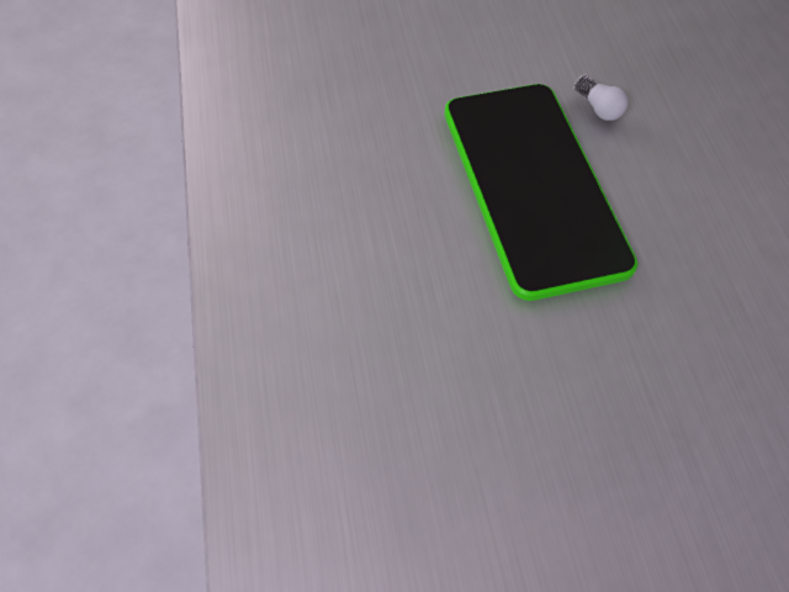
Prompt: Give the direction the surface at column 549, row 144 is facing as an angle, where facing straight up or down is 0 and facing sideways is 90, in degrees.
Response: 0

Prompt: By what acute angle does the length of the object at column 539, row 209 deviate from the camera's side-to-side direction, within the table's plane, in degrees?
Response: 76

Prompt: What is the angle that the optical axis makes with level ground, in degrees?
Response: 59

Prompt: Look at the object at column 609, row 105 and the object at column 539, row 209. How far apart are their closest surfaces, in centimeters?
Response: 1.2

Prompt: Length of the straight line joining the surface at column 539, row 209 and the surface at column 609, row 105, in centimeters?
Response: 8.9

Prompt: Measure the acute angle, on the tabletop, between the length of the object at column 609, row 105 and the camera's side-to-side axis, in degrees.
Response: 48

